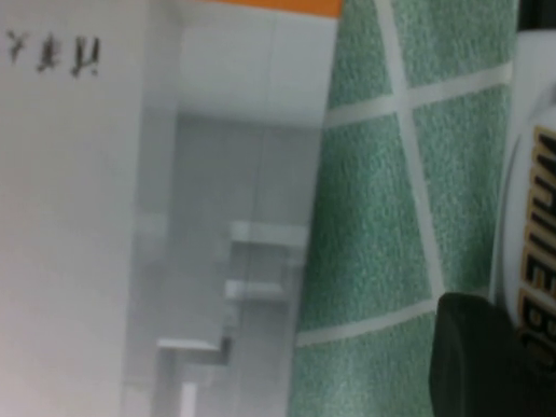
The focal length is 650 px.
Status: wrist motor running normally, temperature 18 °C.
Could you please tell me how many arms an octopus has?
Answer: Eight arms
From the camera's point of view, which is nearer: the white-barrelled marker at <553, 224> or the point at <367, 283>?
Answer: the white-barrelled marker at <553, 224>
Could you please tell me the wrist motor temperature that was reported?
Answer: 18 °C
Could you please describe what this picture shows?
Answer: A close-up of a green cloth with white grid lines, with a white and grey box-like object with an orange strip on the left and part of a white marker with bold dark-edged lettering on the right.
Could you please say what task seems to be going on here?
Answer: A gripper seems to be handling or reaching for a whiteboard marker.
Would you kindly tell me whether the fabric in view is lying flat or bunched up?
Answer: Lying flat
